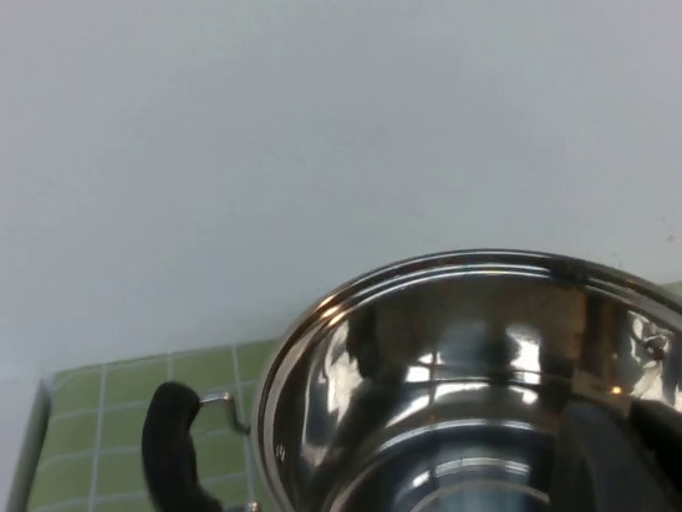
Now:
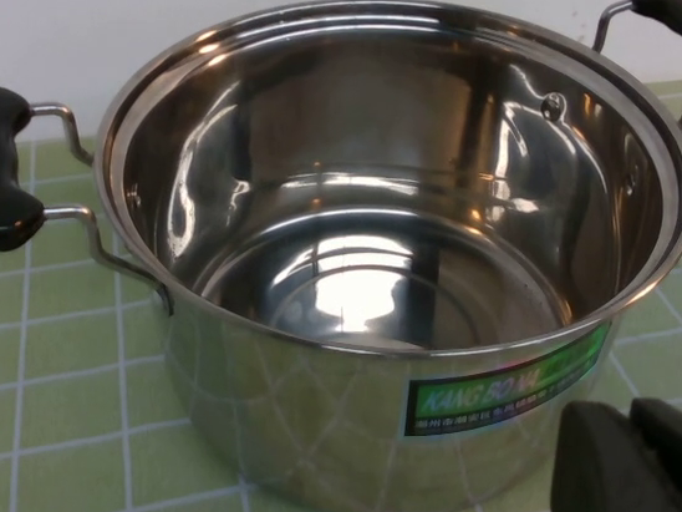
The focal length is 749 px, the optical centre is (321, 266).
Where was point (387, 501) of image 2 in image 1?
out of view
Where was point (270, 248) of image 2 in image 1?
[390, 465]
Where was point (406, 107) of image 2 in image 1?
[514, 336]
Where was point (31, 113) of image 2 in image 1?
[200, 405]
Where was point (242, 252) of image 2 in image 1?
[363, 469]
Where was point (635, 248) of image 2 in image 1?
out of view
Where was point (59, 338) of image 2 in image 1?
out of view
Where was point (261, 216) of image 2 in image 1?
[381, 435]
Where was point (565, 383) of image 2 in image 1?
out of view
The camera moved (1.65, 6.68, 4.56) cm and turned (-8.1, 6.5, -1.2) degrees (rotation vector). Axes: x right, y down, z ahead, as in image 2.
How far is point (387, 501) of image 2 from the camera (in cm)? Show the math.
In image 1: out of view, so can't triangulate
Estimated depth ~ 30.0 cm
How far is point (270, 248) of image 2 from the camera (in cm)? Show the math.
In image 1: (390, 465)
Lens distortion: small
With the camera's turn undone = (390, 465) rotated by (8.1, -6.5, 1.2) degrees = (301, 355)
Shift in y = 355 - 248 = 107 px
Pixels from centre = 355 - 266 = 89 px
Depth = (focal length * move down - pixels from centre * move ahead) / shift = (749 * 6.68 - 89 * 4.56) / 107 = (5003.32 - 405.84) / 107 = 4597.48 / 107 = 43.0 cm
